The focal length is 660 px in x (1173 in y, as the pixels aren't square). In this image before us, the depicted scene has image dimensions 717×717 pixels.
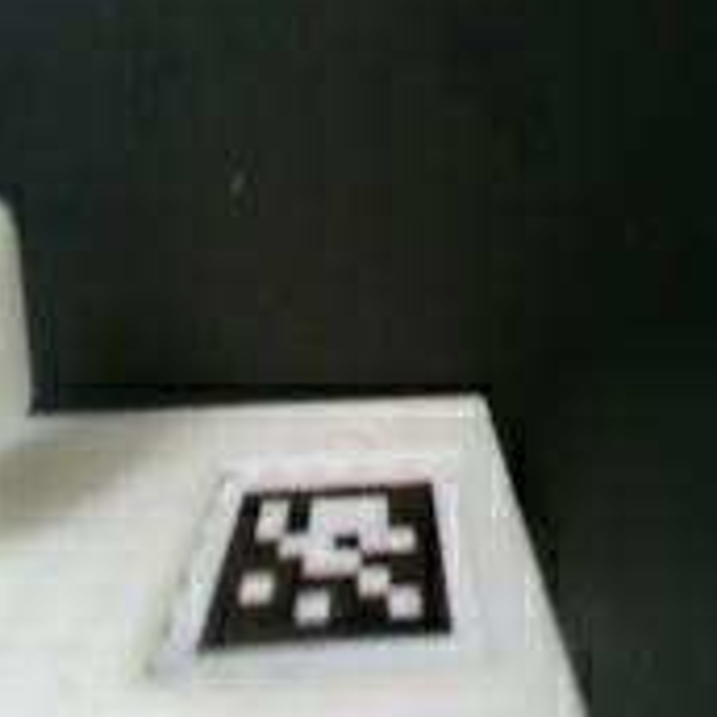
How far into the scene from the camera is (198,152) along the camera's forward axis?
0.08 metres

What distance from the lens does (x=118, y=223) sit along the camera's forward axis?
0.280 ft

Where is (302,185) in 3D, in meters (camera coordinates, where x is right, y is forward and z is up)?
(-0.007, 0.084, 0.012)

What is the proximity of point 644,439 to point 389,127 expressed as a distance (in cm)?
4.3

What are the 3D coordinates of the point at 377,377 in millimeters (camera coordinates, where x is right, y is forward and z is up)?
(3, 88, -1)

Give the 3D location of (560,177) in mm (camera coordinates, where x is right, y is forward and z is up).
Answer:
(26, 84, 13)

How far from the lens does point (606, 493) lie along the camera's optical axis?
3.57 inches

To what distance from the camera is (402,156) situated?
0.274 feet

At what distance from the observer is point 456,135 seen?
0.08m

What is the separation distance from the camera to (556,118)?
83 mm

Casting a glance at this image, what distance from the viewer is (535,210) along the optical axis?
8.4 cm

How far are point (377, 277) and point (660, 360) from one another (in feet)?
0.13

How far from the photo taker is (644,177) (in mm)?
84

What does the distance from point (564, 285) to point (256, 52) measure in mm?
43

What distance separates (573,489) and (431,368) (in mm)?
23

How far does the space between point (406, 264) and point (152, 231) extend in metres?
0.03

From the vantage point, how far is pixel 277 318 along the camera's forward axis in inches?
3.42
